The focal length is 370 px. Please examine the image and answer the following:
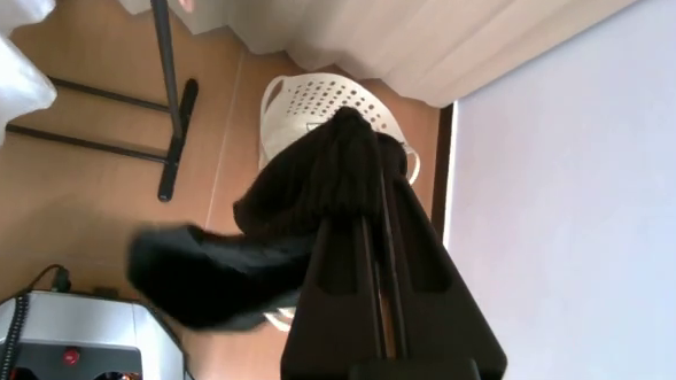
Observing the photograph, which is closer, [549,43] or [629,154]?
[629,154]

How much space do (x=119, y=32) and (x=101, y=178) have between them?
47.4 centimetres

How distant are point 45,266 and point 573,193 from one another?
1431 millimetres

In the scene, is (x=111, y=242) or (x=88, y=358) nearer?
(x=88, y=358)

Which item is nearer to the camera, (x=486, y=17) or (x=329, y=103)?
(x=486, y=17)

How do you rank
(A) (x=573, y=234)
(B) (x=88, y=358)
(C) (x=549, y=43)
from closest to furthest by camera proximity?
(B) (x=88, y=358)
(A) (x=573, y=234)
(C) (x=549, y=43)

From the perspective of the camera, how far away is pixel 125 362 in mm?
842

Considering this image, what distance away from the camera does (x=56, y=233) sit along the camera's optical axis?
1.04m

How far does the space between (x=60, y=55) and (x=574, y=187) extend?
4.942ft

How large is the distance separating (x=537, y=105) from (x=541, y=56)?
0.16 metres

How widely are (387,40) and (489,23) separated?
0.31 meters

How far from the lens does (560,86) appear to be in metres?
1.04

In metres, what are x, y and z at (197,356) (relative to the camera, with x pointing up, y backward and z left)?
(-0.507, -1.127, 0.425)

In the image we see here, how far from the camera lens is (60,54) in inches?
43.94

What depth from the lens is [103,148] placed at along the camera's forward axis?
1112mm

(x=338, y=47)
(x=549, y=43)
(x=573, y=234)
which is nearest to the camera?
(x=573, y=234)

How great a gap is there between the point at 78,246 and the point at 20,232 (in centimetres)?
14.4

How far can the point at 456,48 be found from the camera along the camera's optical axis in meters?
1.16

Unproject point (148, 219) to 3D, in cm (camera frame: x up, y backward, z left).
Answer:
(-9.1, -113.0, 57.3)

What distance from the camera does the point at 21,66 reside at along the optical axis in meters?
0.73

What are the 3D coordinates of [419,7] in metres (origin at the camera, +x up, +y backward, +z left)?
(0.497, -1.012, -0.224)

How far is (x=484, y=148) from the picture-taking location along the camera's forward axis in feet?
4.22

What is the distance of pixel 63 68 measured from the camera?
1.11 metres
